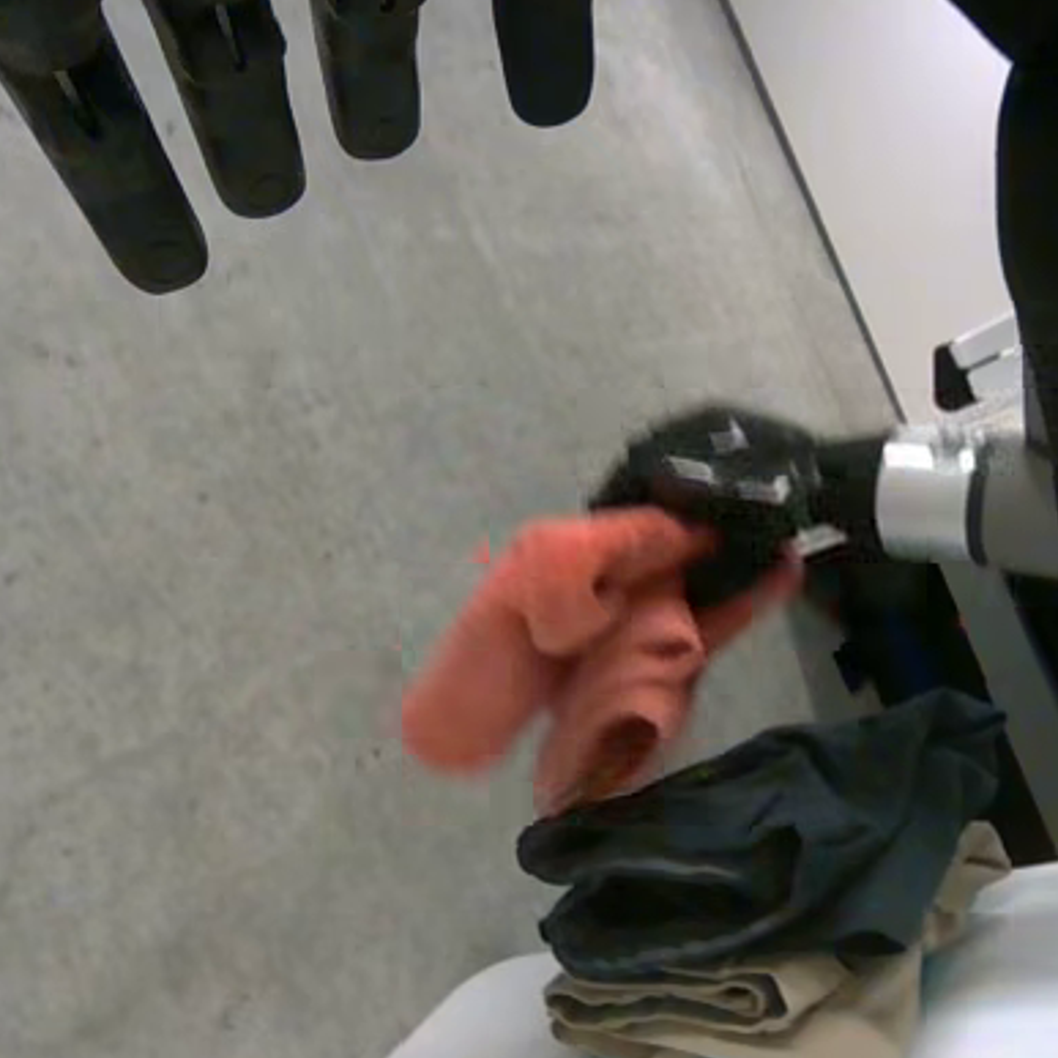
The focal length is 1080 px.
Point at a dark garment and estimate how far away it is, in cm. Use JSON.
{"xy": [810, 840], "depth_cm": 52.1}
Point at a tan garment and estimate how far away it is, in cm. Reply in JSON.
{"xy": [835, 1026], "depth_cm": 53.4}
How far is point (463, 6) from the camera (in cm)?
154.0
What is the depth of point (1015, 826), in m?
1.730
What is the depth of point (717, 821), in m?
0.560
